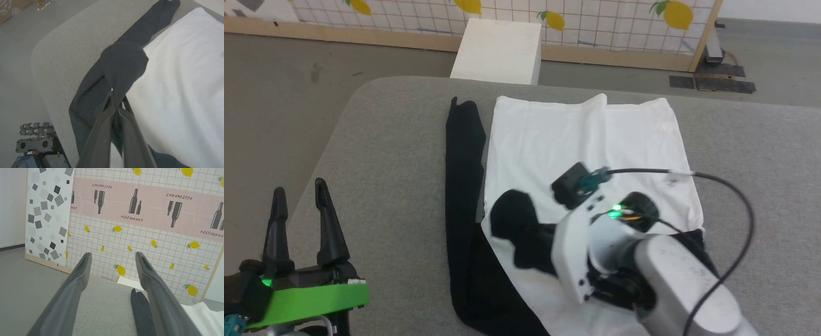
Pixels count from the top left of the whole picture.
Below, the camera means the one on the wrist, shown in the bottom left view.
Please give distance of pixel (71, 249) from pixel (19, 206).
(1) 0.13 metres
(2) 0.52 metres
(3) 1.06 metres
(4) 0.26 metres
(3)
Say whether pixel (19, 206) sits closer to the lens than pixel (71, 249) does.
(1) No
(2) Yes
(1)
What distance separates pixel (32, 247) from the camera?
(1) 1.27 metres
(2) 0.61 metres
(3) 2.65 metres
(1)
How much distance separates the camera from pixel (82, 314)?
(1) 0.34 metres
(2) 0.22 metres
(1)
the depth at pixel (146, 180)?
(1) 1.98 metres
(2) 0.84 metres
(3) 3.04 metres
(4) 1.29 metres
(2)
